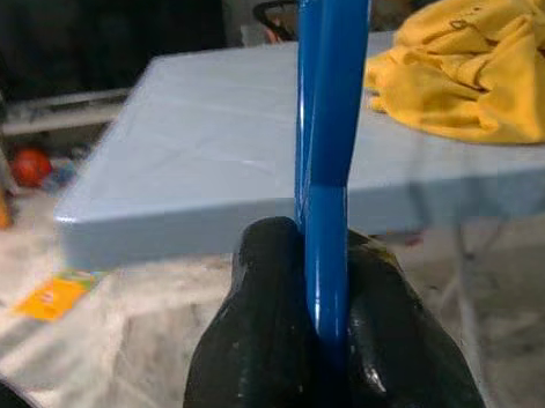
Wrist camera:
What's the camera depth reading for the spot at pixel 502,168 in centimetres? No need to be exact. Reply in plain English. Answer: About 34 centimeters from the camera.
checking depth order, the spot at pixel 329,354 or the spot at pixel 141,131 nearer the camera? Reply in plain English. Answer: Pretty sure it's the spot at pixel 329,354.
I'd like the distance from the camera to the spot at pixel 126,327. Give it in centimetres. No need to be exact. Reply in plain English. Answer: That's 133 centimeters.
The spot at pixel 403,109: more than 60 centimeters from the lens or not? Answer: Nope.
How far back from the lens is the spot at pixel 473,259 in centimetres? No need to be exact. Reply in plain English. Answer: Somewhere near 86 centimeters.
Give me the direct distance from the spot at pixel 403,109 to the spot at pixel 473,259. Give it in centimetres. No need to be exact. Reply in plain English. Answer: Somewhere around 52 centimeters.
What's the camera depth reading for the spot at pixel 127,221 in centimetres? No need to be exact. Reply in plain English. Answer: Somewhere near 32 centimeters.
